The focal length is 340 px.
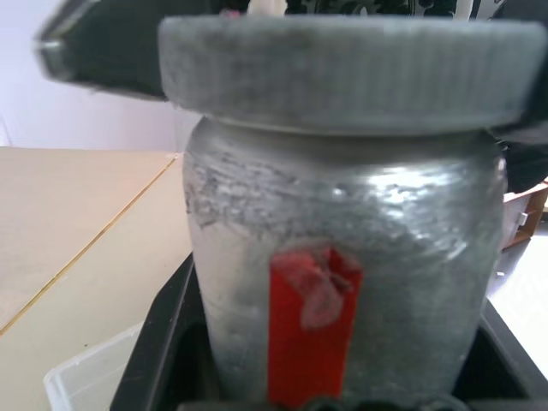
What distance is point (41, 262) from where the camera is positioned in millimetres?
356

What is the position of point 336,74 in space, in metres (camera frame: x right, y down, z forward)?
(0.009, -0.019, 0.048)

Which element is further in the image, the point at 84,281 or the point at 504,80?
the point at 84,281

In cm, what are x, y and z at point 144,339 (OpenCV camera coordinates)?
(-2.4, 2.4, 6.0)

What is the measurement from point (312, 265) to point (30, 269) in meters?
0.395

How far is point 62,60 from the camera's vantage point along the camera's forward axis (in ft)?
0.235

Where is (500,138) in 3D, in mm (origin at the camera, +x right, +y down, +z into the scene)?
(41, -13, 61)

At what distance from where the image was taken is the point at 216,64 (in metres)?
0.052

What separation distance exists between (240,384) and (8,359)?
28.0 cm

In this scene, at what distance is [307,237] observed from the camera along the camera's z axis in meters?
0.057

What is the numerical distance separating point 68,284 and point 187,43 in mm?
347

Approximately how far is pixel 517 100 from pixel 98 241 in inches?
16.65

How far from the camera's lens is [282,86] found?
5.0cm

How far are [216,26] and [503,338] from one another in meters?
0.073

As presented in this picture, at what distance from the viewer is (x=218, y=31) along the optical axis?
0.162 feet

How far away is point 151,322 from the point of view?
62 millimetres

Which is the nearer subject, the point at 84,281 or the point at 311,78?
the point at 311,78

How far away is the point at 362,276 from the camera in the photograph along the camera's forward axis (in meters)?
0.056

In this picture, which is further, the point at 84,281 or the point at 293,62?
the point at 84,281

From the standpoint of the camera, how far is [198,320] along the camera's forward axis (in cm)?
6.3
